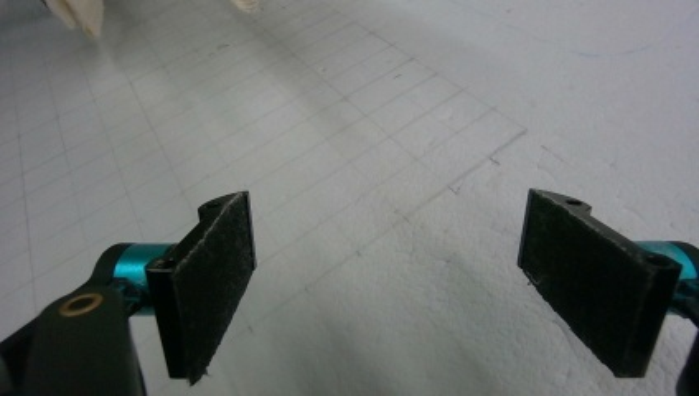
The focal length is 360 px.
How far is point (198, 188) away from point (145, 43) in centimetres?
16.3

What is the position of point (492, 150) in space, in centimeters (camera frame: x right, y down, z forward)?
(6.3, -2.1, 15.8)

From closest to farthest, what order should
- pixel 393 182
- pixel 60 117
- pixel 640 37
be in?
pixel 393 182
pixel 640 37
pixel 60 117

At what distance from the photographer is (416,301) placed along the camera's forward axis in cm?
12.6

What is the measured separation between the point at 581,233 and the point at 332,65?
17.2 cm

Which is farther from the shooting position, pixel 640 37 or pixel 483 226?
pixel 640 37

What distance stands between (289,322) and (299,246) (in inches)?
1.19

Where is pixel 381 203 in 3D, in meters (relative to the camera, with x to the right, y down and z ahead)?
(0.014, 0.003, 0.151)

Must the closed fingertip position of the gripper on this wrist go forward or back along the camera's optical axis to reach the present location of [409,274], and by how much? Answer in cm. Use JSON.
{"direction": "forward", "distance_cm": 1.9}

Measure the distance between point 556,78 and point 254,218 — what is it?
0.161 meters

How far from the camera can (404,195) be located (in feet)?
0.499

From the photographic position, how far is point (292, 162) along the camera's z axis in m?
0.173

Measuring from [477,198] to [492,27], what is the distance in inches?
4.85

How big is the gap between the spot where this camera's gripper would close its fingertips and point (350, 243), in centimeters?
3.4

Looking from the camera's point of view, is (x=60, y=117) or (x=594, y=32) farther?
(x=60, y=117)

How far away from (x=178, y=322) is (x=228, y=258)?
0.074 feet

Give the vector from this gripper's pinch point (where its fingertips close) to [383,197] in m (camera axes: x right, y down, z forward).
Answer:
(0.006, -0.007, 0.041)

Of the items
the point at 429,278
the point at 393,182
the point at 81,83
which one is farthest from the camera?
the point at 81,83

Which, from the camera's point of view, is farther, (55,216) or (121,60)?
(121,60)

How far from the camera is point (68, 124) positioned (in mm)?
220

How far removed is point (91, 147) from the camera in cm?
20.4

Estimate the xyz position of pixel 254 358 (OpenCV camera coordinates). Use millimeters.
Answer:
(-32, 56, 123)

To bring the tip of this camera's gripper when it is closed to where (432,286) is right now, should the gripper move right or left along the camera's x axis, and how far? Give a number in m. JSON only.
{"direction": "right", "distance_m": 0.021}

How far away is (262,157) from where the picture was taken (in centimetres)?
17.8

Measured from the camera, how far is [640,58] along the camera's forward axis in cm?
17.6

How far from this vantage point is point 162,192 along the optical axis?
0.574 ft

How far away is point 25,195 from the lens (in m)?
0.188
